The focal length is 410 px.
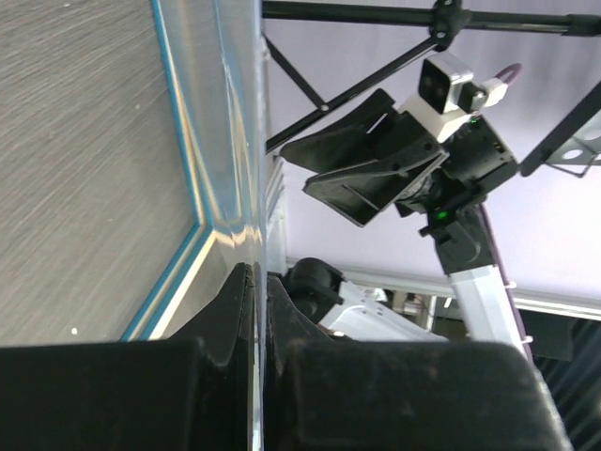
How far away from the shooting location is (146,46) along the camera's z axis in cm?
31.2

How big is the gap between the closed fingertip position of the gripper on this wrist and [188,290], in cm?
31.1

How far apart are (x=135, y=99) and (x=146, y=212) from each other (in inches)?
3.70

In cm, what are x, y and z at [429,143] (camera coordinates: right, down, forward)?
(11.0, -7.1, 35.8)

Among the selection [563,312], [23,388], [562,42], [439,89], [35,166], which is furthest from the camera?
[563,312]

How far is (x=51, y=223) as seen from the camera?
23.4cm

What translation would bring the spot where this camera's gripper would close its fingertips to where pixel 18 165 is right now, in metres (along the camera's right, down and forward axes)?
(-0.137, -0.051, 0.058)

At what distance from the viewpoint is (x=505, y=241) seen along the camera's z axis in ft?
2.809

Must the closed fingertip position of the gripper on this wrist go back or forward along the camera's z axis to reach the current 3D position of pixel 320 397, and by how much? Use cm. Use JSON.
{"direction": "back", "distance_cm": 11.7}

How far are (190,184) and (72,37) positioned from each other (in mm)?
196

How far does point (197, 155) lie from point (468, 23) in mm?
324

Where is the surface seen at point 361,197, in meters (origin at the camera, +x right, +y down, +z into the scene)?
(0.055, -0.025, 0.378)

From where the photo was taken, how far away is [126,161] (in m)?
0.303

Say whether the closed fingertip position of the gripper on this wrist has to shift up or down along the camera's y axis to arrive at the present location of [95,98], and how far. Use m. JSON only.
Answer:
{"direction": "up", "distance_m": 0.104}

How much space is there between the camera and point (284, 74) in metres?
0.702

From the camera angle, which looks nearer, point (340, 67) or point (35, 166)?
point (35, 166)

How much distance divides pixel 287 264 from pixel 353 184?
64.1cm

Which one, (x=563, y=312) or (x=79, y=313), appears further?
(x=563, y=312)

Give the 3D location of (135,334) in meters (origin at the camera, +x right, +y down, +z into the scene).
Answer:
(-0.140, 0.092, 0.333)

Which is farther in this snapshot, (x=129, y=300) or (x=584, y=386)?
(x=584, y=386)

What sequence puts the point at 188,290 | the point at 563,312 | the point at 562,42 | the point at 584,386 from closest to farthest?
the point at 188,290, the point at 562,42, the point at 563,312, the point at 584,386

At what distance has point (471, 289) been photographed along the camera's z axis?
499mm

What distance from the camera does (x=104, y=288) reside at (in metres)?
0.294

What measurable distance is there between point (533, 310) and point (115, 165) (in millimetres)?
978

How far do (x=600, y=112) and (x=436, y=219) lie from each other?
0.233m

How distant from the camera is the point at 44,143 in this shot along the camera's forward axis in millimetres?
222

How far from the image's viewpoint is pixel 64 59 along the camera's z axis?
0.229 meters
